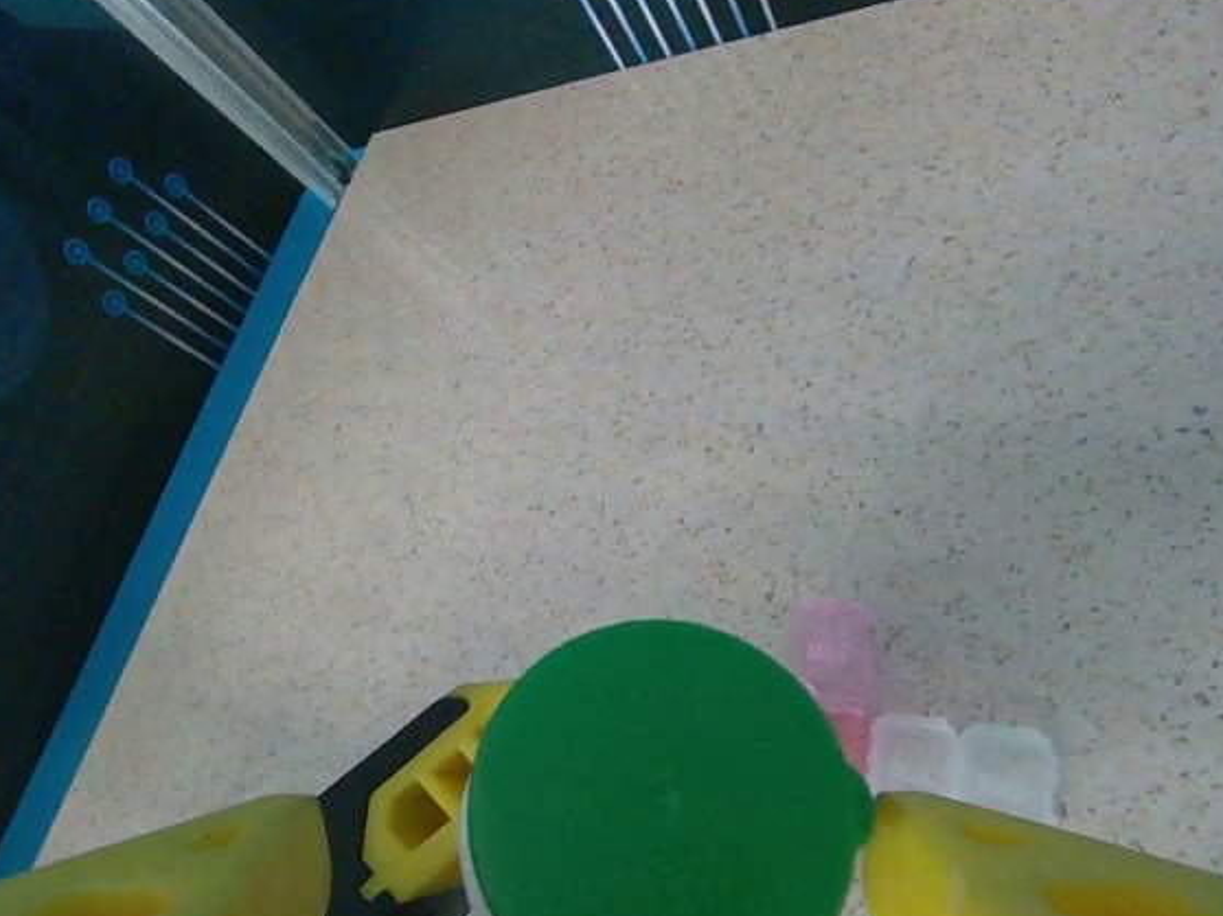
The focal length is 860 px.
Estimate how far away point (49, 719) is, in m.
0.642
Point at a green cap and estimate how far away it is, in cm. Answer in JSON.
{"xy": [669, 807], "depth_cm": 8.0}
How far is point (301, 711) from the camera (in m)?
0.493
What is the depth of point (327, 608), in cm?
51.7
